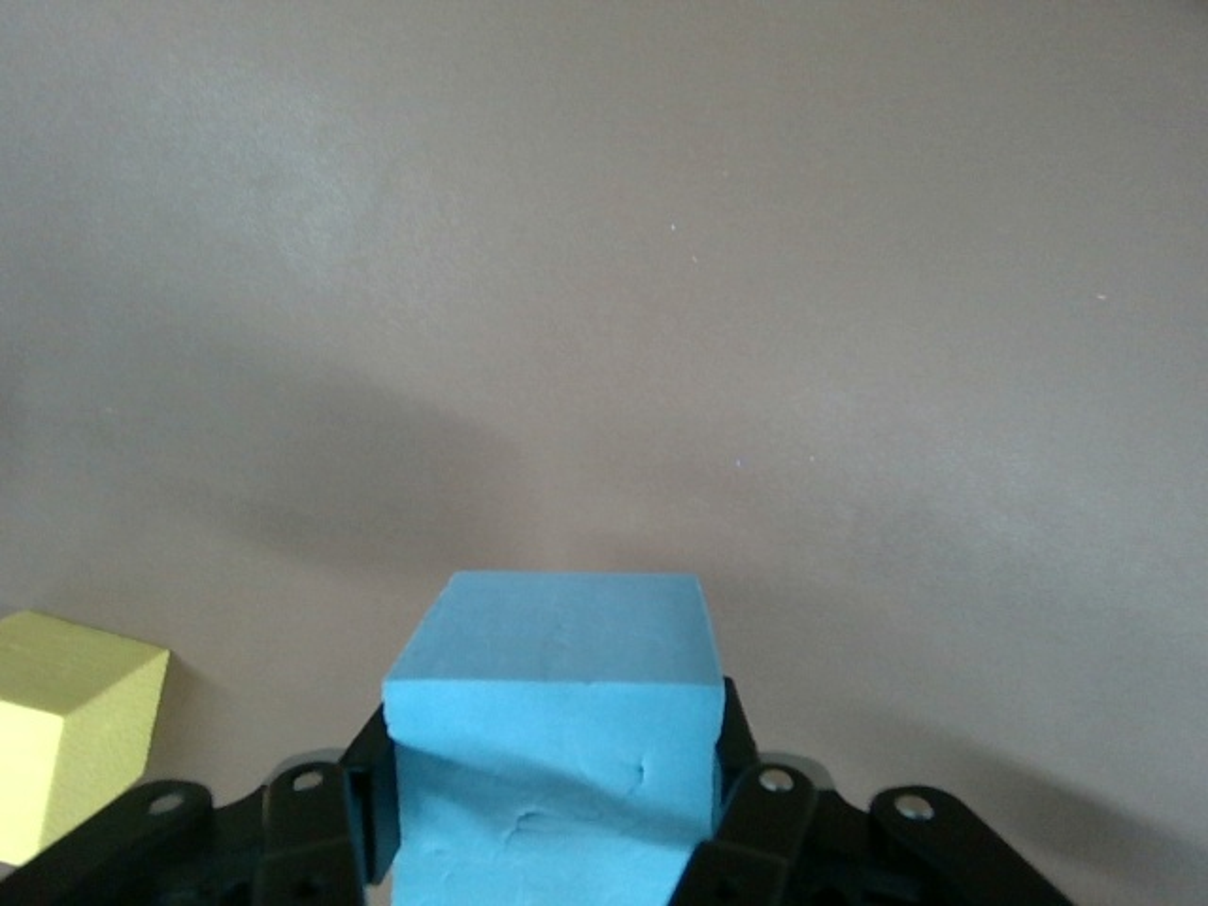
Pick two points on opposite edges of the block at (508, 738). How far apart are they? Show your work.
Actual span ≈ 5.7 cm
Endpoints: (393, 738), (716, 738)
Span in pixels = 716 − 393 = 323 px
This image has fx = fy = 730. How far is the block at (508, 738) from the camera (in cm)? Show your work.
Depth = focal length × actual span / span in pixels = 730 × 5.7 / 323 = 12.9 cm
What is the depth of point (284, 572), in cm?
30.4
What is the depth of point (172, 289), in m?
0.285
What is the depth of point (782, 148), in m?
0.280
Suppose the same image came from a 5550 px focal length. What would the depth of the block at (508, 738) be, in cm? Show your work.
Depth = focal length × actual span / span in pixels = 5550 × 5.7 / 323 = 97.9 cm
